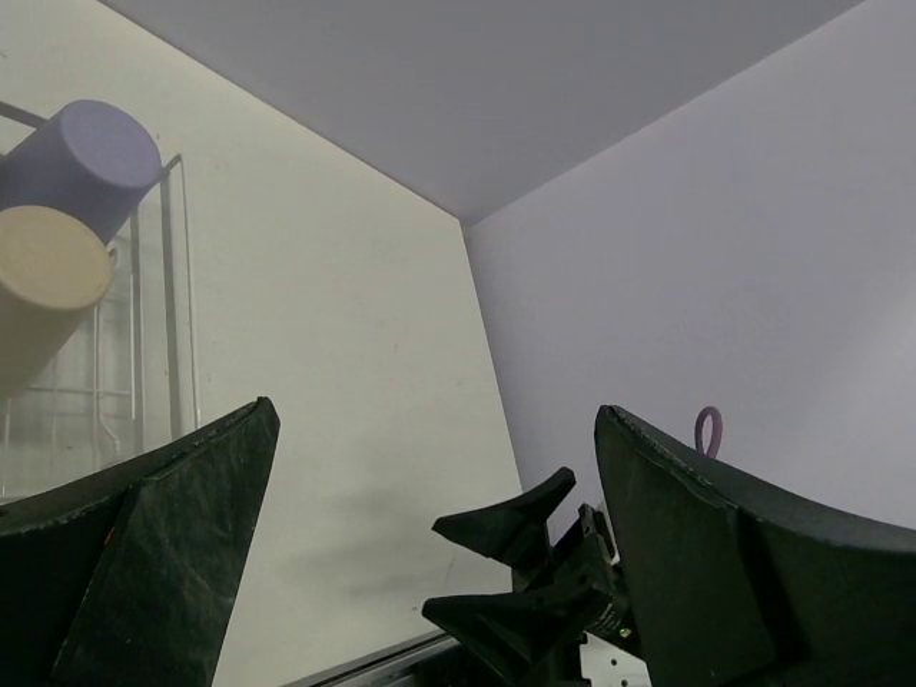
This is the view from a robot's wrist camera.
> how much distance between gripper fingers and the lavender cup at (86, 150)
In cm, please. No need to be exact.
31
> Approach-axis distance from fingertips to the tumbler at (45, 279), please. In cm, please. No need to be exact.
13
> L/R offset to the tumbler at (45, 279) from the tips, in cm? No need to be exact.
left by 21
